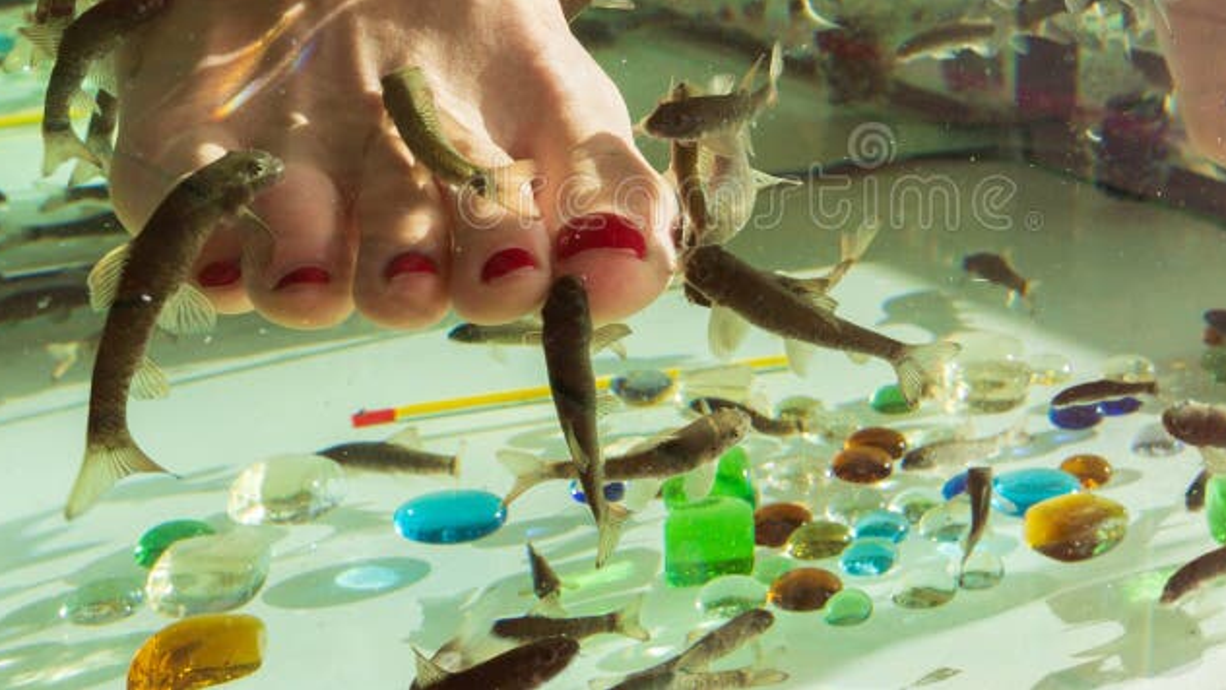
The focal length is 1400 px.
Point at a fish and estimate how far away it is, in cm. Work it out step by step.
Pixel: (146, 301)
Edges: (64, 514), (227, 154)
Size in the image = √((227 - 64)² + (514 - 154)²) = 395 px
True size ≈ 5.3 cm
Distance = focal length · true size / size in the image = 1400 · 5.3 / 395 = 18.8 cm
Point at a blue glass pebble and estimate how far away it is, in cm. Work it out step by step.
Pixel: (451, 516)
Edges: (396, 522), (507, 510)
Size in the image = √((507 - 396)² + (522 - 510)²) = 112 px
True size ≈ 1.9 cm
Distance = focal length · true size / size in the image = 1400 · 1.9 / 112 = 23.8 cm
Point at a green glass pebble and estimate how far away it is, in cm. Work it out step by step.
Pixel: (709, 539)
Edges: (666, 568), (753, 510)
Size in the image = √((753 - 666)² + (568 - 510)²) = 105 px
True size ≈ 1.7 cm
Distance = focal length · true size / size in the image = 1400 · 1.7 / 105 = 22.7 cm
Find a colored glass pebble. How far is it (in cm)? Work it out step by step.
Pixel: (210, 572)
Edges: (148, 594), (270, 551)
Size in the image = √((270 - 148)² + (594 - 551)²) = 129 px
True size ≈ 2.0 cm
Distance = focal length · true size / size in the image = 1400 · 2.0 / 129 = 21.7 cm
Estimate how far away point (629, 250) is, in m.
0.199
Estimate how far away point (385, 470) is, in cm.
24.3
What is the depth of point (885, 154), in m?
0.307
